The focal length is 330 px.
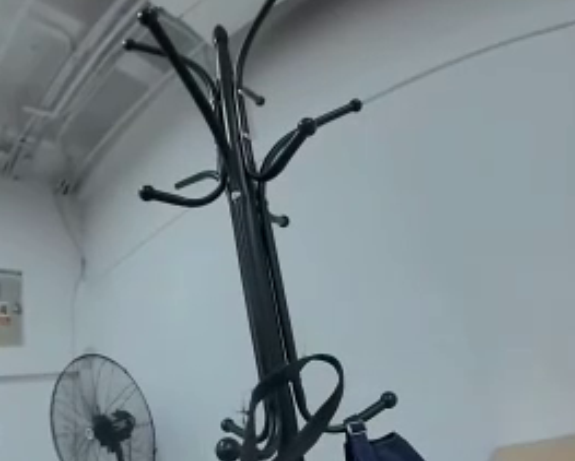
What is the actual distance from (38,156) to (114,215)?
885mm

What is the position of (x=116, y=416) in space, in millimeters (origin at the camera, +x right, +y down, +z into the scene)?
(-923, 920, 1441)

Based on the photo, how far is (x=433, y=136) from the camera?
4.166ft

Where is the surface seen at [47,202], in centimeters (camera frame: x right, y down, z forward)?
(-206.6, -36.2, 263.5)

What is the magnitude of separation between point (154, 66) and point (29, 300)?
1.915 m

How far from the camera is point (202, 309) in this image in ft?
5.500

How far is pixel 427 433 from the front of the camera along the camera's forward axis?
93.4 cm

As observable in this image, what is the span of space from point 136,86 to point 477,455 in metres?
2.927

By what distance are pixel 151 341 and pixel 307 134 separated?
1824 millimetres

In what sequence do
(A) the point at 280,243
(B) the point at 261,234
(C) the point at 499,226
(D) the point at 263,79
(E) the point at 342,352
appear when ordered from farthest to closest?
(D) the point at 263,79, (A) the point at 280,243, (E) the point at 342,352, (C) the point at 499,226, (B) the point at 261,234

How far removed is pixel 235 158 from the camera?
1.592 ft

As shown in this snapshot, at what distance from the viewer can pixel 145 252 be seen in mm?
2092

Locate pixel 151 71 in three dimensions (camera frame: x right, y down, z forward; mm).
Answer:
(-938, -1172, 2331)

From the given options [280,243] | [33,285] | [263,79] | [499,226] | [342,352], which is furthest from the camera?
[33,285]

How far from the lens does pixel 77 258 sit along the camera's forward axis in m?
2.645

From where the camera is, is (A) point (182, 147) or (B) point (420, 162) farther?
(A) point (182, 147)

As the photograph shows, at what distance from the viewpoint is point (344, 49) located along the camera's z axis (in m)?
1.653

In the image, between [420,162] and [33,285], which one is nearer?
[420,162]

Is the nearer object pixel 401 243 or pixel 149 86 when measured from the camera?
pixel 401 243

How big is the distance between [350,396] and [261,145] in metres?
1.299

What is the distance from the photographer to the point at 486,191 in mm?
1099

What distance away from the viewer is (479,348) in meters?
0.944

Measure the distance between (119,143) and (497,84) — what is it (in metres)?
2.598
